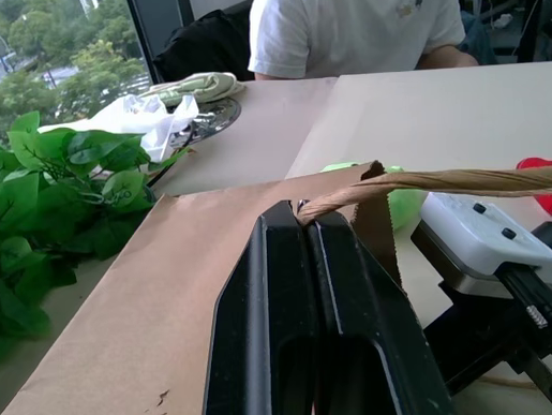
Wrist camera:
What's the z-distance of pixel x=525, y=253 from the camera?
0.153 metres.
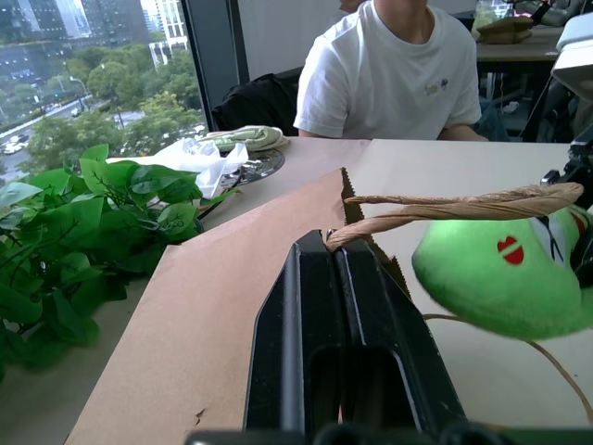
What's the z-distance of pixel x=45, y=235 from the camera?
0.328 metres.
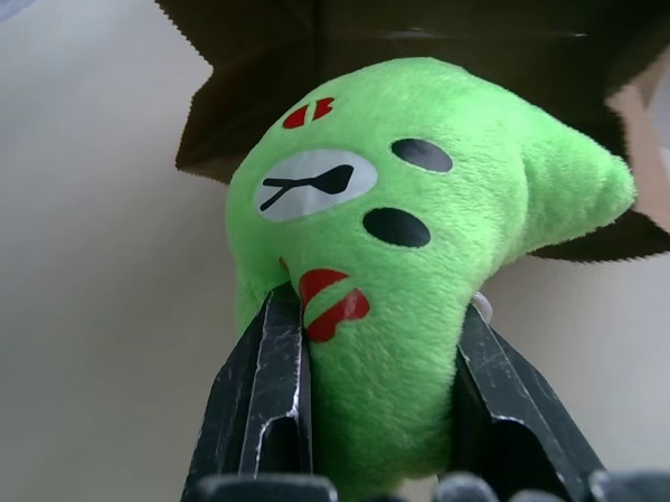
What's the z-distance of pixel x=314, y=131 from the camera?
0.097 metres.
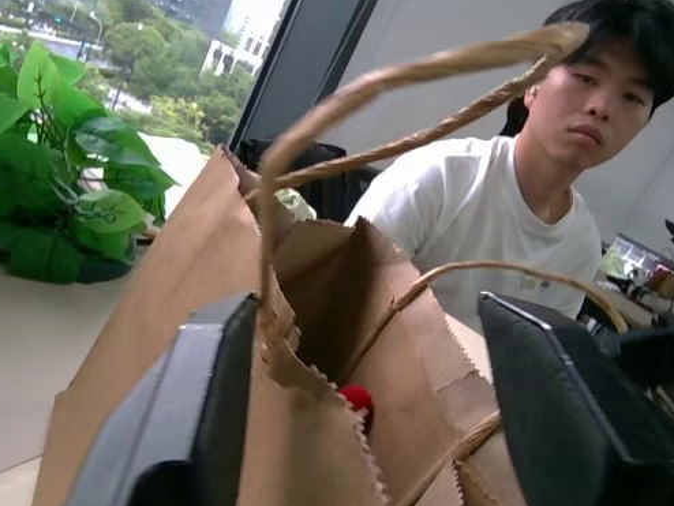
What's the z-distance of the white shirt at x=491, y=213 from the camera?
0.868 metres.
